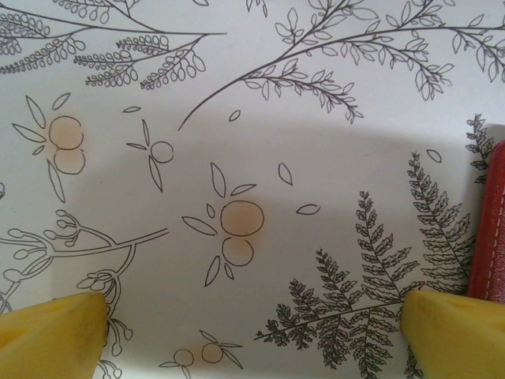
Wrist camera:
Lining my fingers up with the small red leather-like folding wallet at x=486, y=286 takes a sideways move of 2.5 inches to the right.
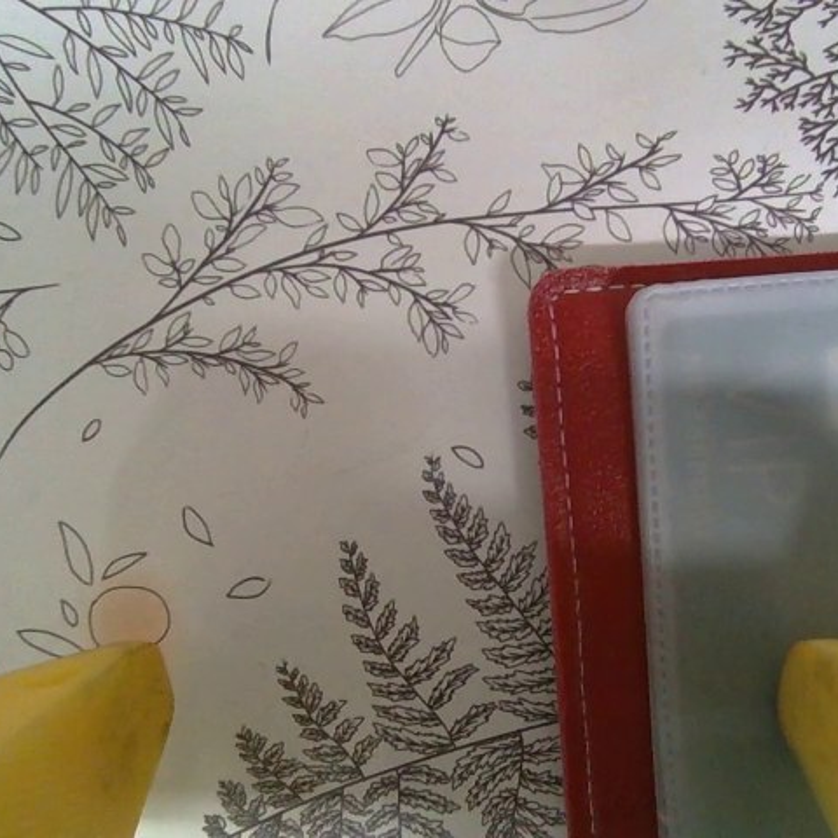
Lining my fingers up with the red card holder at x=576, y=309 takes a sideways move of 0.4 inches to the right.
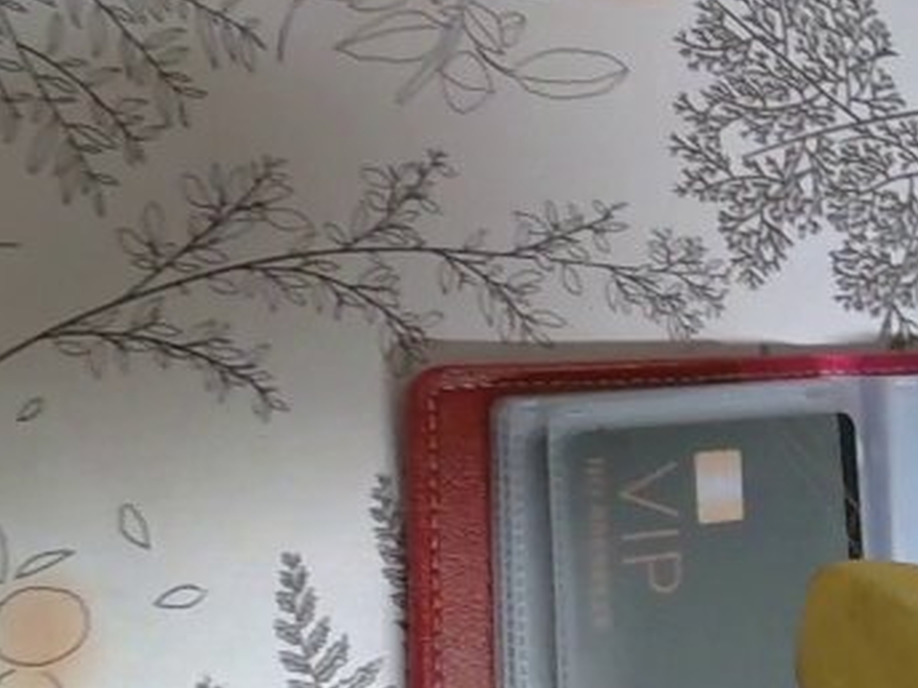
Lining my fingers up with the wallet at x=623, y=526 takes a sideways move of 1.7 inches to the right.
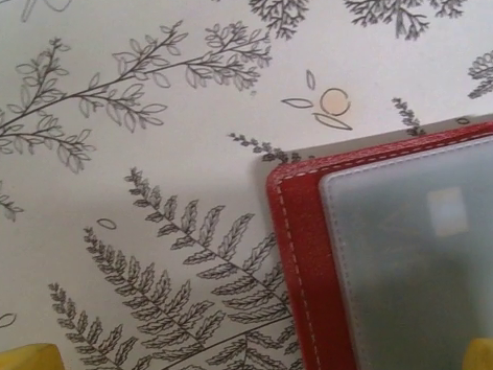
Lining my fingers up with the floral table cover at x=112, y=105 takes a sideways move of 1.6 inches to the left.
